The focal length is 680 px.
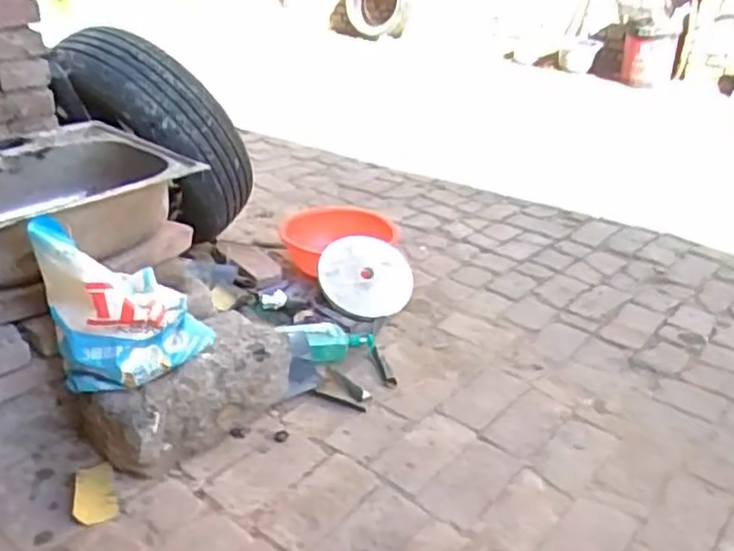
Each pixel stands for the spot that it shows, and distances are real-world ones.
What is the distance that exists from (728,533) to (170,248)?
1181 millimetres

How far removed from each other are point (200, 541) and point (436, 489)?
1.391 ft

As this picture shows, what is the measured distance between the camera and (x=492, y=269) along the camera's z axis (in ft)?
6.57

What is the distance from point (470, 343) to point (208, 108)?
874mm

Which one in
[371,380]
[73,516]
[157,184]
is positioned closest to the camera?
[73,516]

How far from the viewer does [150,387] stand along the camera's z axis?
118.2cm

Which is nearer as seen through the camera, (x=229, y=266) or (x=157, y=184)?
(x=157, y=184)

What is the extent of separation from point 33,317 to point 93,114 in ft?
2.21

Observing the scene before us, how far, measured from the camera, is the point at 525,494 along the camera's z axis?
1255mm

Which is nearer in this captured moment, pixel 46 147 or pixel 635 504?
pixel 635 504

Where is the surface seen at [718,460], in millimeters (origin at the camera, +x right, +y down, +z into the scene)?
(695, 365, 1333)

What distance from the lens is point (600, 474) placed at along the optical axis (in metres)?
1.31

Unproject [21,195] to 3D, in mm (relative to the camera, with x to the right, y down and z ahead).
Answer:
(-724, -169, 1416)

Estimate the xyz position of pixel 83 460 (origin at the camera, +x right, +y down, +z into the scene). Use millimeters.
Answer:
(-539, 352, 1285)

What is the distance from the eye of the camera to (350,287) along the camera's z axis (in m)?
1.78

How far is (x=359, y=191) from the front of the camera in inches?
96.98

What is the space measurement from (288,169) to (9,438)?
169.3 cm

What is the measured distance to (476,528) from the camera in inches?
46.19

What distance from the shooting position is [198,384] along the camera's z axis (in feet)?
4.10

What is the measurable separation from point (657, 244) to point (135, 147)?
5.150 feet

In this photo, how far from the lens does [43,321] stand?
4.064 feet

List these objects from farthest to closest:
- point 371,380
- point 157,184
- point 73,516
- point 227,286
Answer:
1. point 227,286
2. point 371,380
3. point 157,184
4. point 73,516

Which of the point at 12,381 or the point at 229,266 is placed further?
the point at 229,266
